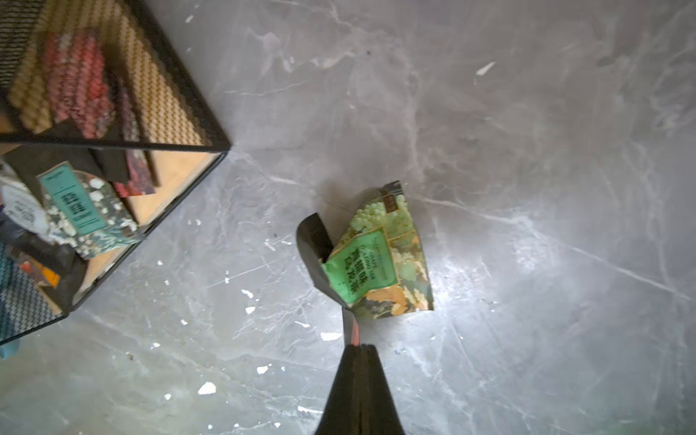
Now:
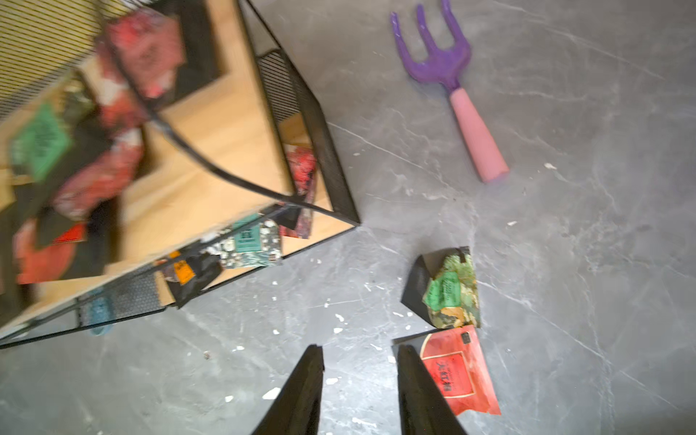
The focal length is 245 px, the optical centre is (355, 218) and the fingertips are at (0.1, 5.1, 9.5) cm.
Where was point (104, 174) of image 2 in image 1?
out of view
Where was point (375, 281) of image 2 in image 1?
[277, 234]
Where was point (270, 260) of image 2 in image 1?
[128, 236]
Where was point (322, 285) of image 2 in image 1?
[213, 254]
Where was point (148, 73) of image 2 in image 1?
out of view
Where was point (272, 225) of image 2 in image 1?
[100, 184]
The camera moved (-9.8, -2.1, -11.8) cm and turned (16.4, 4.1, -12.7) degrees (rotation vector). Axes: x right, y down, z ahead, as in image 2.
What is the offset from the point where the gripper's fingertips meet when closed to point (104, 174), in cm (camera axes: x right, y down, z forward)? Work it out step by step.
Same point in image 1: out of view, so can't triangulate
Estimated depth ≈ 15.2 cm
Right of the camera ≈ -15.6 cm
Down from the camera ≈ -2.5 cm
From the fingertips = (right, down, depth) - fingertips = (-15.6, -2.5, 15.2) - (0.1, 5.1, 9.5) = (-15.7, -7.6, 5.7) cm
Between the fingers? no
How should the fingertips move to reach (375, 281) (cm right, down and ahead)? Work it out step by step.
Same point in image 1: (277, 234)
Lens distortion: small
Corrected for the turn = (277, 234) rotated by (-16.4, -4.1, 12.7) degrees = (243, 287)
Disparity in x = 243 - 375 = -132 px
Pixels from centre = 243 - 355 = -112 px
Depth = (focal length × move right - pixels from centre × move ahead) / disparity = (245 × (-9.8) - (-112) × (-11.8)) / (-132) = (-2401 - 1321.6) / (-132) = -3722.6 / (-132) = 28.2 cm
Right of the camera ≈ 2.3 cm
Down from the camera ≈ 6.7 cm
From the fingertips = (right, down, depth) - fingertips = (2.3, 6.7, 28.2) - (0.1, 5.1, 9.5) = (2.2, 1.6, 18.7) cm
Between the fingers? no
